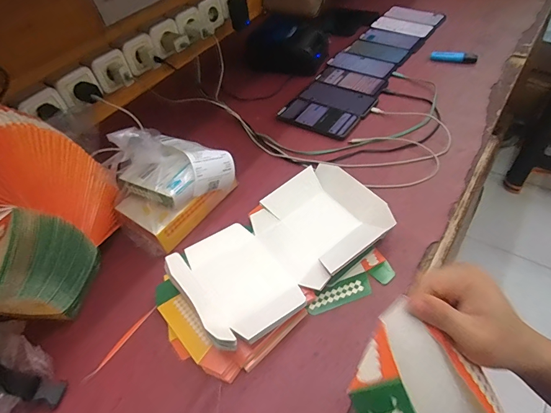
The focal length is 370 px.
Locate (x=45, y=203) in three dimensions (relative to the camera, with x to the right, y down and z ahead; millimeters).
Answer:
(-298, -6, 495)

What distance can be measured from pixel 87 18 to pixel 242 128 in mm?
416

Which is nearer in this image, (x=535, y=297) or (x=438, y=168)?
(x=438, y=168)

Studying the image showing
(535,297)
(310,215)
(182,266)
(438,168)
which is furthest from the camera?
(535,297)

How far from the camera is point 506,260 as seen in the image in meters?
1.40

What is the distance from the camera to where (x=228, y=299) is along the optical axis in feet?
1.64

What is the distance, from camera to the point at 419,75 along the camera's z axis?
2.767ft

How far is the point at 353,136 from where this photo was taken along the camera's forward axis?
737 millimetres

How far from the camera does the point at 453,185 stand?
2.065 feet

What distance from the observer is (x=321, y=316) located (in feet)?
1.68

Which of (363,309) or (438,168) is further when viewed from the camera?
(438,168)

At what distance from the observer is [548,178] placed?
4.871 ft

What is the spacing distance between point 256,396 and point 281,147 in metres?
0.45

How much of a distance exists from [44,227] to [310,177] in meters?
0.38

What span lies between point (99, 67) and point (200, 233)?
47.5 centimetres

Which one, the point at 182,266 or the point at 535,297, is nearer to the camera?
the point at 182,266

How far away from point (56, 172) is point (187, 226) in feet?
0.67

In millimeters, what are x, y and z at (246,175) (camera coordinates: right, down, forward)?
(-56, -62, 723)

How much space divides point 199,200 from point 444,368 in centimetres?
45.7

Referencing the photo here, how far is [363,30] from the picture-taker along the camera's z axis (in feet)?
3.36

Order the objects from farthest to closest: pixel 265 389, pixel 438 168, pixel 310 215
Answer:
pixel 438 168, pixel 310 215, pixel 265 389

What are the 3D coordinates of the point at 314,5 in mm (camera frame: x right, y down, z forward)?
(125, -634, 1121)

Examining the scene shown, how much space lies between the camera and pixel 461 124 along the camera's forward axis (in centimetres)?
72.4
